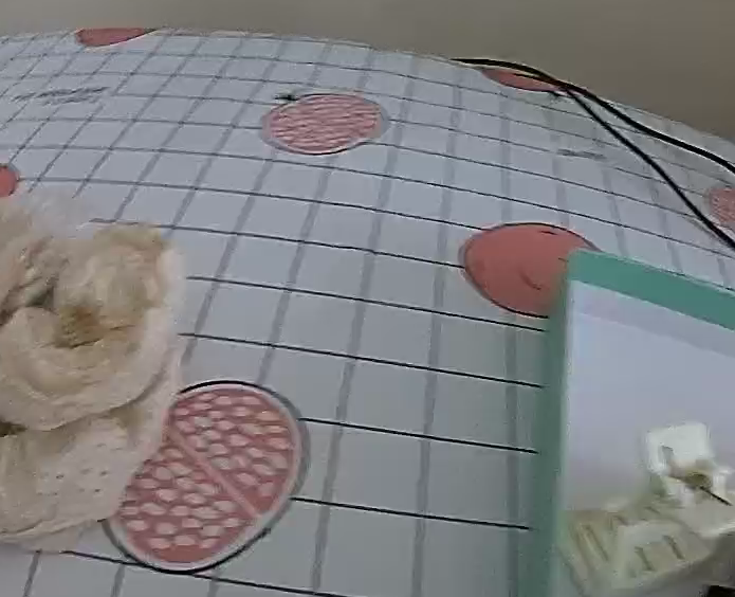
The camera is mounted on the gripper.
more distant: pixel (552, 270) or pixel (406, 584) = Pixel (552, 270).
camera-to-pixel (59, 278) distance = 0.204m.
front-most of pixel (391, 455), pixel (399, 277) = Pixel (391, 455).
pixel (536, 185) z distance from camera = 0.327m.
pixel (391, 455) to pixel (59, 278) dist = 0.128m.
estimated depth of pixel (307, 299) = 0.250m.
